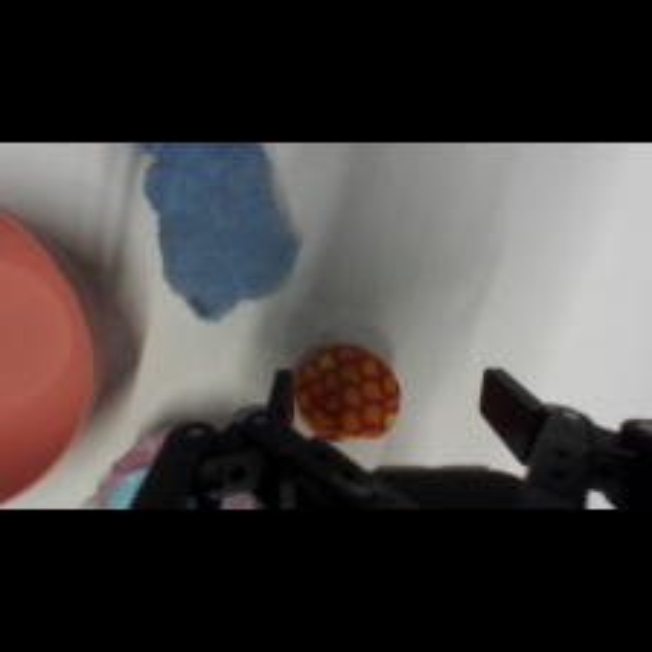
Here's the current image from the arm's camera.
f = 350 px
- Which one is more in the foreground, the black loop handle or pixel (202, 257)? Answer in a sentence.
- I'd need a view that shows the black loop handle, and this one doesn't.
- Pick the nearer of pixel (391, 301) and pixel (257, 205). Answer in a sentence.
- In this photo, of pixel (391, 301) and pixel (257, 205), the one closer to the camera is pixel (257, 205).
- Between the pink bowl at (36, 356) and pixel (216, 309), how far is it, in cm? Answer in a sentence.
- A straight line from pixel (216, 309) to the pink bowl at (36, 356) would be 13.1 centimetres long.
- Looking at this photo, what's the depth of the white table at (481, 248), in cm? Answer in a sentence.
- The white table at (481, 248) lies at roughly 25.5 centimetres from the camera.
